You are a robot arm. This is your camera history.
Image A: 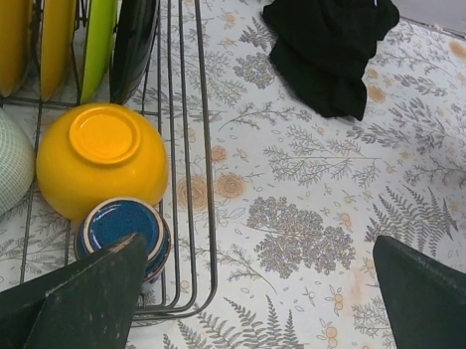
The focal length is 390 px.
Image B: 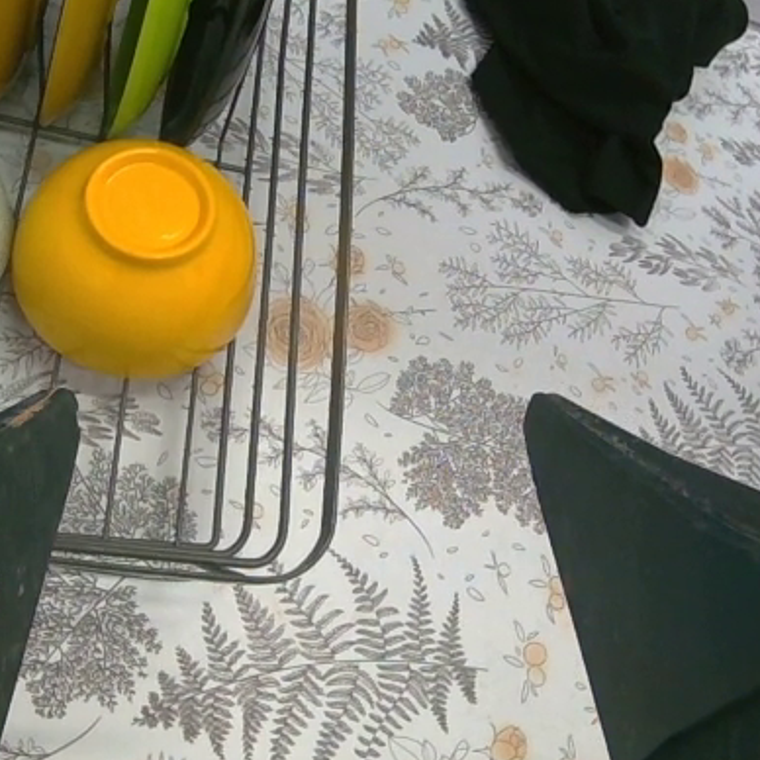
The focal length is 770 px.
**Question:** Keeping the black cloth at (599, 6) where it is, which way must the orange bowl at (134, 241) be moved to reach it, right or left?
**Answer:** Right.

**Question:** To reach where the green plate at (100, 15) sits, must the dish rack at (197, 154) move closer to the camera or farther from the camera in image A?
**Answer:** Closer.

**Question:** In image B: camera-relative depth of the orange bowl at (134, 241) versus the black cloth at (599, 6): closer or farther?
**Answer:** Closer.

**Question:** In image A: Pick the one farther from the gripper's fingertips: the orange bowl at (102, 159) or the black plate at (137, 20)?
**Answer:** The black plate.

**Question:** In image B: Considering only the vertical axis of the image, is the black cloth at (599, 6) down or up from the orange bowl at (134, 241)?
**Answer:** Up.

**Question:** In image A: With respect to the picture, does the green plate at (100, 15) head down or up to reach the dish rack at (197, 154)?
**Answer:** Down.

